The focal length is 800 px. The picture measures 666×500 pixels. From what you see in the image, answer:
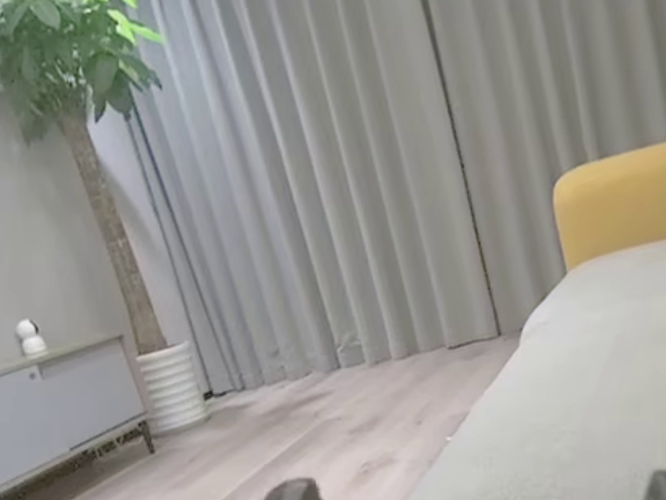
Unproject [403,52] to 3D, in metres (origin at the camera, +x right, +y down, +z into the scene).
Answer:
(0.339, -0.891, 4.004)

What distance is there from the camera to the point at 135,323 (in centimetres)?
380.7

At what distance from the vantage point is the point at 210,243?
448.3 centimetres

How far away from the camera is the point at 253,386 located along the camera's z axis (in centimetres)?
448.6

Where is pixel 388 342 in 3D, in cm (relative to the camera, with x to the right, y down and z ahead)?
(27.9, 47.1, 418.7)

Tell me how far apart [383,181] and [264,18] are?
0.922 meters

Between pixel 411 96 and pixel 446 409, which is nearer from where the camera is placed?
pixel 446 409

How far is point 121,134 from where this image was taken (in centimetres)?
440.7

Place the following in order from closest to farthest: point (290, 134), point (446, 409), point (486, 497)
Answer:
point (486, 497) < point (446, 409) < point (290, 134)

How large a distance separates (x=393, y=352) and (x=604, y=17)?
6.064ft

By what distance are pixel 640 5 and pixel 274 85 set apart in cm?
174.1

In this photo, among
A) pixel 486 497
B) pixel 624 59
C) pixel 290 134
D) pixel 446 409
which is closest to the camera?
pixel 486 497

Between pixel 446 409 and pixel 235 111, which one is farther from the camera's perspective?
pixel 235 111

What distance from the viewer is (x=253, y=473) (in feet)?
8.337

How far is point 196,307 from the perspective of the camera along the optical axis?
14.982 feet

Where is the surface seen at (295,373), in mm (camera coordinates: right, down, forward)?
(-207, 663, 4400)

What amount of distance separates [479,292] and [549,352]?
2.722 m

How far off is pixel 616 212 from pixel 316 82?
1.788 metres

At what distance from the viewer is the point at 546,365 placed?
1.192 metres

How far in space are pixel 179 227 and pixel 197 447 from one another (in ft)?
5.174

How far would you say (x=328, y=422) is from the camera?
3017 mm

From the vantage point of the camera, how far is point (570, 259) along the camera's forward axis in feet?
9.878
